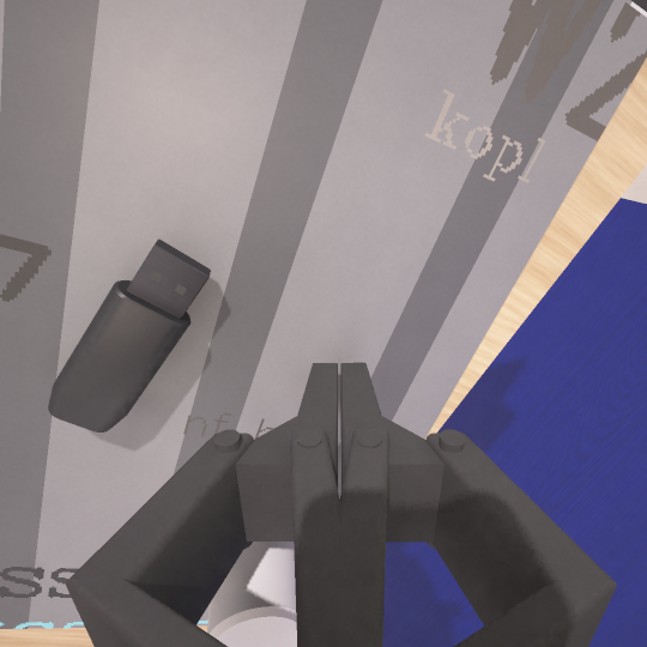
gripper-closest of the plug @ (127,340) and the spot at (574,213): The plug @ (127,340)
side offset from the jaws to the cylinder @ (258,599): Left by 17 mm
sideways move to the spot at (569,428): Right by 221 mm
